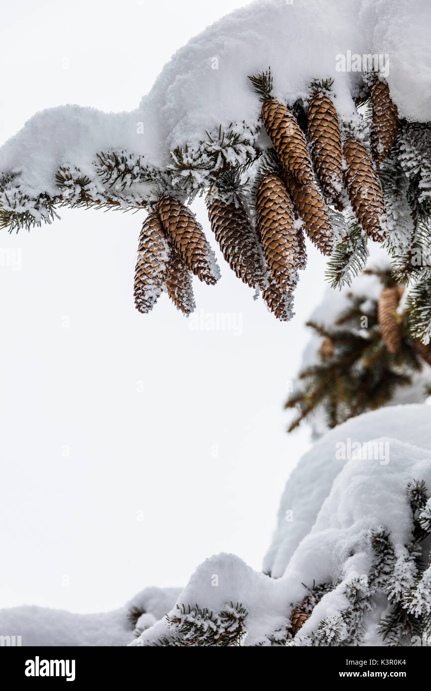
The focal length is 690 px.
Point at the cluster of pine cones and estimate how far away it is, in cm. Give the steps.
Pixel: (273, 208)
Endpoints: (136, 305), (395, 121)
Span in pixels = sqrt((395 - 136)**2 + (305 - 121)**2) = 318 px
Actual span ~ 33.2 cm
Distance from the camera = focal length * actual span / span in pixels = 690 * 33.2 / 318 = 72.0 cm
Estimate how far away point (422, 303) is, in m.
0.96
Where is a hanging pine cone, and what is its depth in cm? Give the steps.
Pixel: (326, 145)
Endpoints: (318, 92), (338, 209)
Span in pixels = sqrt((338 - 318)**2 + (209 - 92)**2) = 119 px
Actual span ~ 12.6 cm
Distance from the camera = focal length * actual span / span in pixels = 690 * 12.6 / 119 = 73.1 cm
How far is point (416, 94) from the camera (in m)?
0.75
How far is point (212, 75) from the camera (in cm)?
71.3
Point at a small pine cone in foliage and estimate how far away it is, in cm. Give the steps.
Pixel: (276, 230)
Endpoints: (269, 175), (286, 292)
Span in pixels = sqrt((286 - 269)**2 + (292 - 175)**2) = 118 px
Actual span ~ 11.9 cm
Distance from the camera = focal length * actual span / span in pixels = 690 * 11.9 / 118 = 69.6 cm
